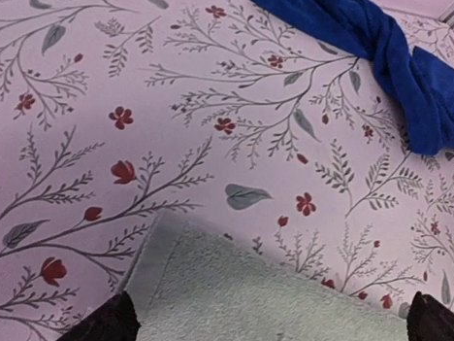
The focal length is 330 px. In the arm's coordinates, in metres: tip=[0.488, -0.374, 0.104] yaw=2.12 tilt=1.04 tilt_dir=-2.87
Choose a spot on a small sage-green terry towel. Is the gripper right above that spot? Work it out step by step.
Small sage-green terry towel: at (228, 319)
Spot straight below the gripper: (205, 319)
Offset right in the image ≈ 0.014 m
Offset up in the image ≈ 0.001 m
Image right, in the arm's axes = (cos(yaw), sin(yaw)) = (cos(2.12), sin(2.12)) = (-0.522, 0.853)
Image up, in the arm's axes = (-sin(yaw), cos(yaw)) = (-0.853, -0.522)
Move = offset right × image right + offset up × image up = 0.014 × (-0.522, 0.853) + 0.001 × (-0.853, -0.522) = (-0.008, 0.011) m
Goal = tip + move = (0.488, -0.374) + (-0.008, 0.011) = (0.480, -0.363) m
Distance to move = √((-0.008)² + 0.011²) = 0.014 m
Lined up (within 0.02 m)? 0.014 < 0.02, so yes
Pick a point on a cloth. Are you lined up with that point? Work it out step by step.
Cloth: at (443, 105)
Spot straight below the gripper: (205, 319)
Offset right in the image ≈ 0.224 m
Offset up in the image ≈ 0.199 m
Image right, in the arm's axes = (cos(yaw), sin(yaw)) = (cos(2.12), sin(2.12)) = (-0.522, 0.853)
Image up, in the arm's axes = (-sin(yaw), cos(yaw)) = (-0.853, -0.522)
Move = offset right × image right + offset up × image up = 0.224 × (-0.522, 0.853) + 0.199 × (-0.853, -0.522) = (-0.287, 0.087) m
Goal = tip + move = (0.488, -0.374) + (-0.287, 0.087) = (0.201, -0.287) m
Distance to move = √((-0.287)² + 0.087²) = 0.300 m
Lined up (within 0.02 m)? 0.300 ≥ 0.02, so no
